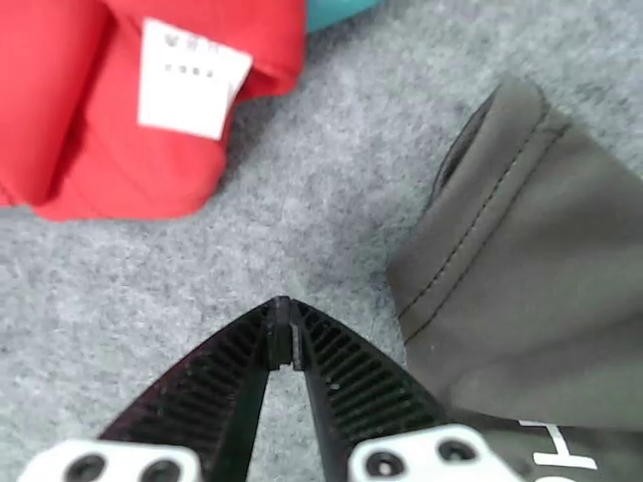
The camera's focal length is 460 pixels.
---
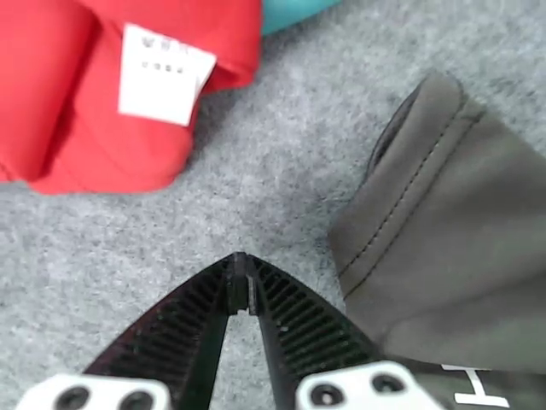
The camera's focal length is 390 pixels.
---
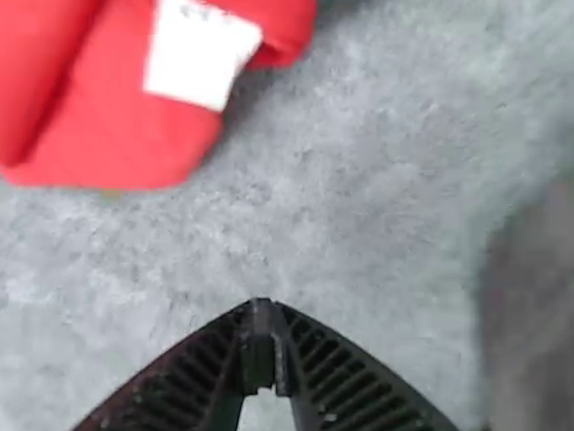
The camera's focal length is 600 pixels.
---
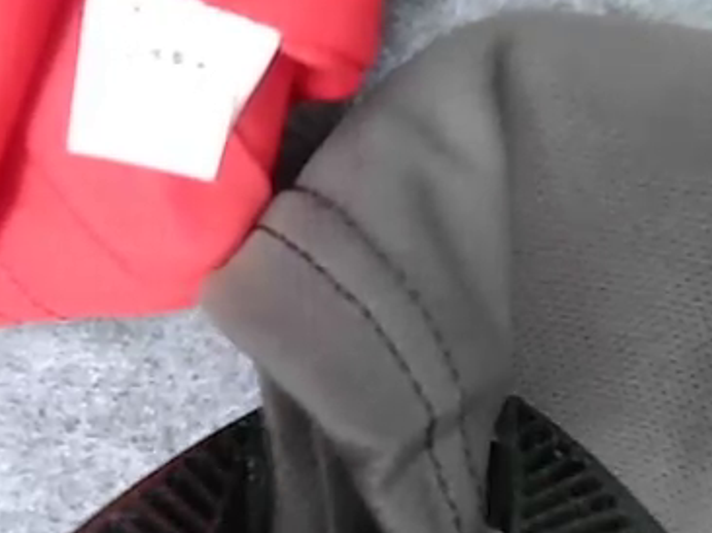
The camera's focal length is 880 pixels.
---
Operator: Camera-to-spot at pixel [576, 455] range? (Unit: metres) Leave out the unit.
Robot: 0.112
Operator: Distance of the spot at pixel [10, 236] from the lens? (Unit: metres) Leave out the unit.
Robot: 0.114
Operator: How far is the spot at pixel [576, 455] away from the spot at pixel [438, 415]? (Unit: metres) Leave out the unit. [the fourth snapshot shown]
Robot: 0.018
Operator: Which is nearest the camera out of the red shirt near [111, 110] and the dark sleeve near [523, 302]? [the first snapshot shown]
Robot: red shirt
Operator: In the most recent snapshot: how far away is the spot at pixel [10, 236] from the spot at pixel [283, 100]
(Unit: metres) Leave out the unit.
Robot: 0.042
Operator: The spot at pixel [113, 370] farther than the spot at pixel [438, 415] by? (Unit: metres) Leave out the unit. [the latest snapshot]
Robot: 0.023
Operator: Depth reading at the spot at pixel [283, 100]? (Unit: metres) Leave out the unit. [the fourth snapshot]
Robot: 0.100
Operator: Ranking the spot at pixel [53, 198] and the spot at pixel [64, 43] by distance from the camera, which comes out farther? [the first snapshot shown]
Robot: spot at pixel [53, 198]
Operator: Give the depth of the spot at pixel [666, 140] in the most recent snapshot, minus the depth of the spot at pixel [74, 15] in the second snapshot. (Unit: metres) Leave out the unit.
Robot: 0.034
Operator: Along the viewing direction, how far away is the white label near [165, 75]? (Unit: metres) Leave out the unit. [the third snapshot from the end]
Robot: 0.076
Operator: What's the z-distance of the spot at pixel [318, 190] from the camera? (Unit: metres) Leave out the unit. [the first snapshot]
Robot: 0.124
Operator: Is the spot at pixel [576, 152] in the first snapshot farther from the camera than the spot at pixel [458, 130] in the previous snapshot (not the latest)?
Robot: No.
